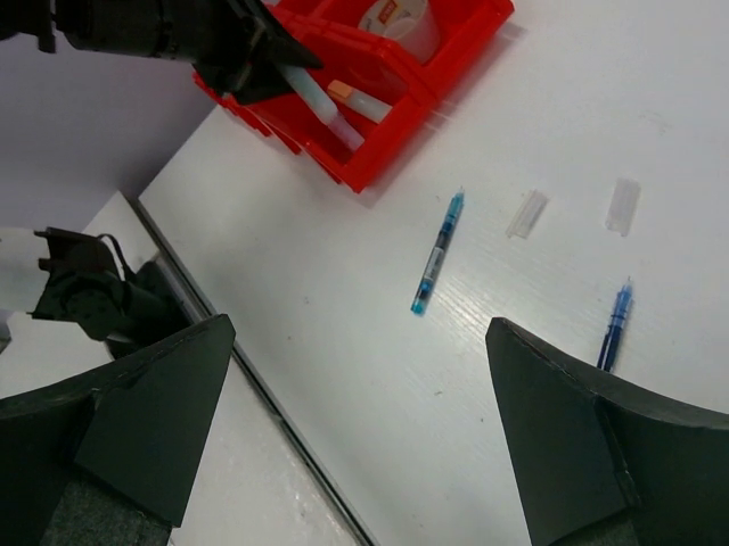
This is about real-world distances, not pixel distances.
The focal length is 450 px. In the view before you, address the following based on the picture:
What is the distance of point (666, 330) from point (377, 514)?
0.239 meters

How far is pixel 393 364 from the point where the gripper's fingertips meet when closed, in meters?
0.230

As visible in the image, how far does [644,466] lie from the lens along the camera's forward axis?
6.2 cm

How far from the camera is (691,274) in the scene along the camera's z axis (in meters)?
0.296

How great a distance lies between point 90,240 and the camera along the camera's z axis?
0.443 metres

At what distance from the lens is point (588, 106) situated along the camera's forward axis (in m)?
0.383

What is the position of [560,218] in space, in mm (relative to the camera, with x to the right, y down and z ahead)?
(148, -40, 354)

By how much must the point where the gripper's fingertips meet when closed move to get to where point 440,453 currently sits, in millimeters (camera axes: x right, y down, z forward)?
(54, 115, 176)

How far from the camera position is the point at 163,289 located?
537 mm

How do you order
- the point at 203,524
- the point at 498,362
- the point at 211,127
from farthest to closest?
the point at 211,127 > the point at 203,524 > the point at 498,362

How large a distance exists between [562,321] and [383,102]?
29.7 centimetres

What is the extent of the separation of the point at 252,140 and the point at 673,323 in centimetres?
51.5

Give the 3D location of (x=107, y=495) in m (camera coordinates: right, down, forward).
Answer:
(-0.050, 0.042, 0.083)

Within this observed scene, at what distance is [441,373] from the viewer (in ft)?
1.145

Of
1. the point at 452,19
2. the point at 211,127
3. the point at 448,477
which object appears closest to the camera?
the point at 448,477

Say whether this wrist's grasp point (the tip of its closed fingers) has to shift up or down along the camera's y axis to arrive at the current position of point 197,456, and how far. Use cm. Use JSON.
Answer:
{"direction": "down", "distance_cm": 3.3}

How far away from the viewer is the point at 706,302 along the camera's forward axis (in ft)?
0.938

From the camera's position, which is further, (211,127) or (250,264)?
(211,127)

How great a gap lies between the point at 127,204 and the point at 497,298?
1.886 feet

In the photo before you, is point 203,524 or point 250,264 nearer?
point 203,524

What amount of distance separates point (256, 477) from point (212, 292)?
21.6cm

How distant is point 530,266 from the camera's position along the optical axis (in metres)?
0.350

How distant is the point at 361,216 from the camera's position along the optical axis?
17.79 inches

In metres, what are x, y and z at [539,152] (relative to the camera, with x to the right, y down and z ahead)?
(0.143, -0.102, 0.387)

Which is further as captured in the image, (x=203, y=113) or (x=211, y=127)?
(x=203, y=113)

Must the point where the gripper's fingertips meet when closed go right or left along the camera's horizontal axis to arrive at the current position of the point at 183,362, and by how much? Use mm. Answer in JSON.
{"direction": "left", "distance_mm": 43}

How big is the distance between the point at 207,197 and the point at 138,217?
5.12 inches
